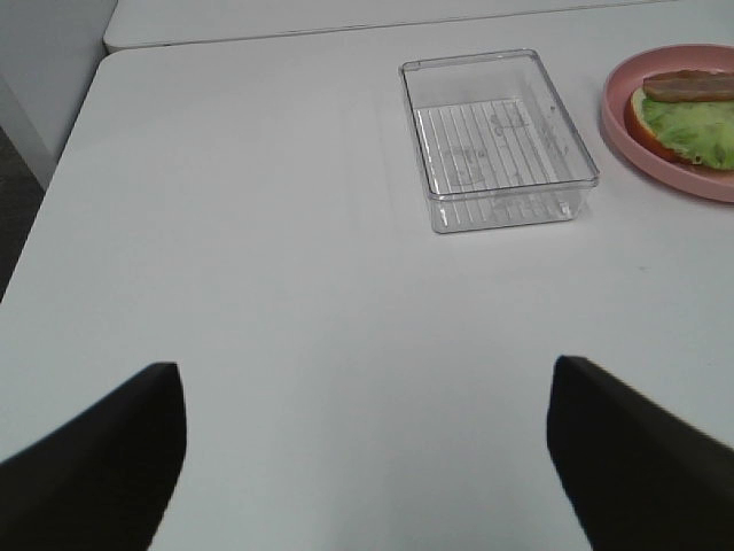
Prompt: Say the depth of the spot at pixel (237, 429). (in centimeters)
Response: Maybe 37.2 centimeters.

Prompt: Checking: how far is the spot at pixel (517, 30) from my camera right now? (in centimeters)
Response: Roughly 67.5 centimeters from the viewpoint.

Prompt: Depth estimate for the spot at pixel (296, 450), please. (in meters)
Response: It's roughly 0.361 meters from the lens.

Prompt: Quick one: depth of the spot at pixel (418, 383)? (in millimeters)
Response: The depth is 386 millimeters.

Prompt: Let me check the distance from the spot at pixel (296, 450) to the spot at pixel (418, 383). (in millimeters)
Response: It's about 91 millimeters.

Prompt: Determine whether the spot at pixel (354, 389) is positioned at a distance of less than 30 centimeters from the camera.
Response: No.

